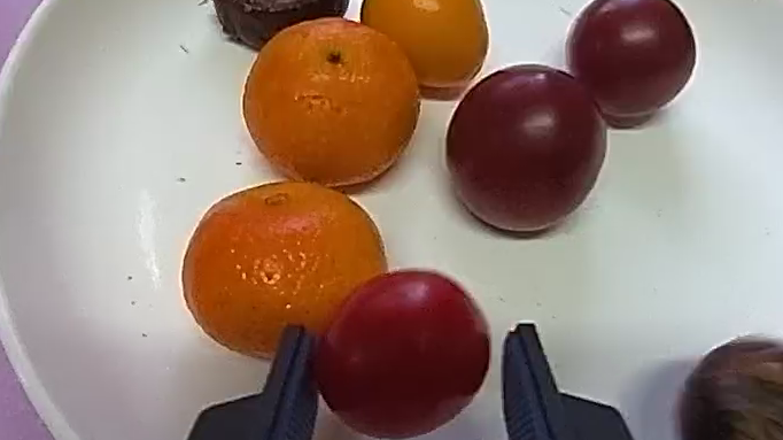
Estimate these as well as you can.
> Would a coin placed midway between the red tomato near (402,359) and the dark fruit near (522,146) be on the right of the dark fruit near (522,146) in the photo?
No.
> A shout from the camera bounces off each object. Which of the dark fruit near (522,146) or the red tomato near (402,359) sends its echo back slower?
The dark fruit.
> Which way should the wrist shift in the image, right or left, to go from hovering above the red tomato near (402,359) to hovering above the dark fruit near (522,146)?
Right.
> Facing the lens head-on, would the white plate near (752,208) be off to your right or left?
Left.
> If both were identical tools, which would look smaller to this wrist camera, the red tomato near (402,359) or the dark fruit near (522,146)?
The dark fruit.
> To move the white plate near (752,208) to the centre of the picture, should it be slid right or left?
Left.
